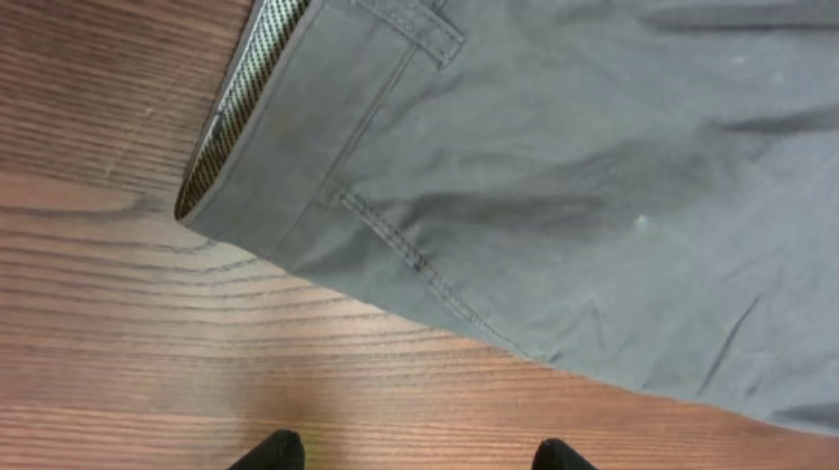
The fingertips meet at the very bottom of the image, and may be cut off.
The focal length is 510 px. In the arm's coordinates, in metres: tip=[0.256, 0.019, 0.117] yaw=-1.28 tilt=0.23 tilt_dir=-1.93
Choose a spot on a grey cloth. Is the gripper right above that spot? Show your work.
Grey cloth: pixel (596, 180)
Going straight down, the gripper lands at: (360, 183)
Gap right in the image: about 0.104 m
Gap up in the image: about -0.005 m
Image right, in the arm's axes = (cos(yaw), sin(yaw)) = (cos(-1.28), sin(-1.28)) = (0.287, -0.958)
Image up, in the arm's axes = (-sin(yaw), cos(yaw)) = (0.958, 0.287)
Move = gap right * image right + gap up * image up = 0.104 * (0.287, -0.958) + (-0.005) * (0.958, 0.287) = (0.025, -0.101) m
Goal = tip + move = (0.256, 0.019) + (0.025, -0.101) = (0.281, -0.082) m
Distance to move = sqrt(0.025^2 + (-0.101)^2) = 0.104 m
Lined up (within 0.02 m)? 0.104 >= 0.02, so no
